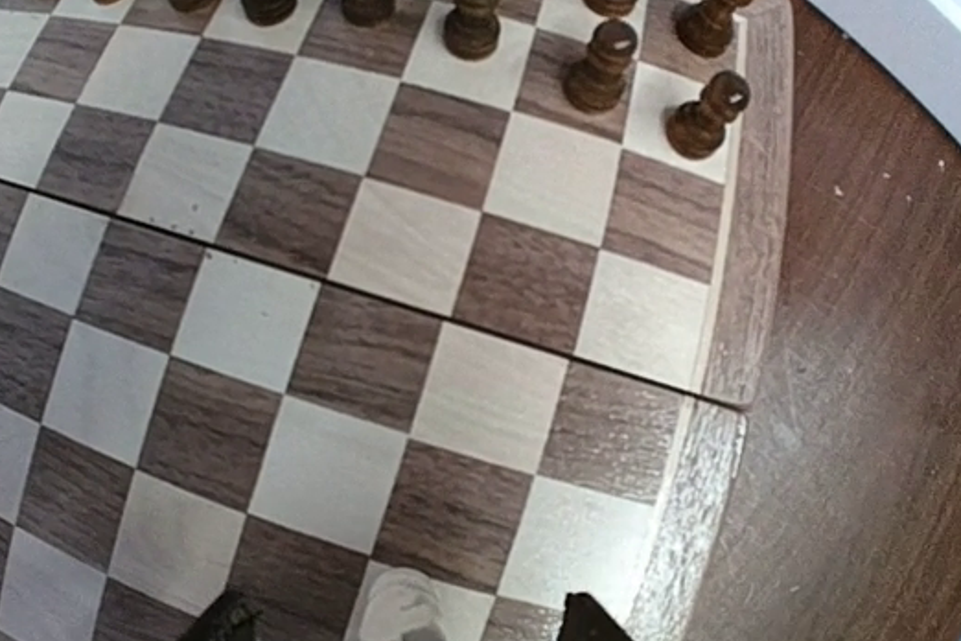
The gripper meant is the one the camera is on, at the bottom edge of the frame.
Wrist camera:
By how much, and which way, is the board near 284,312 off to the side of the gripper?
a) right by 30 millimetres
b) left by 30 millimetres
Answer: b
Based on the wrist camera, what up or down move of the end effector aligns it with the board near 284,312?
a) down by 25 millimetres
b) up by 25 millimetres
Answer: b
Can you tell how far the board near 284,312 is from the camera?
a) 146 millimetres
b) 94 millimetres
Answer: a
